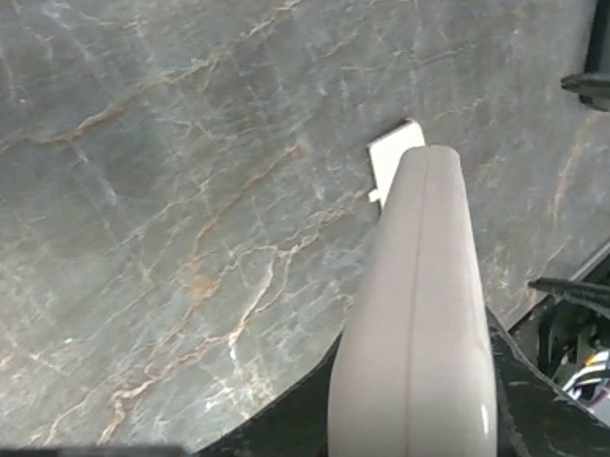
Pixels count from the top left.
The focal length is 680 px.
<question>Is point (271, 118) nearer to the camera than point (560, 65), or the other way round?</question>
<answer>point (271, 118)</answer>
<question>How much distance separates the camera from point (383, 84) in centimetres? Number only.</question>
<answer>30.4</answer>
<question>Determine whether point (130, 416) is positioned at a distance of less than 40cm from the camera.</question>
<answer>Yes</answer>
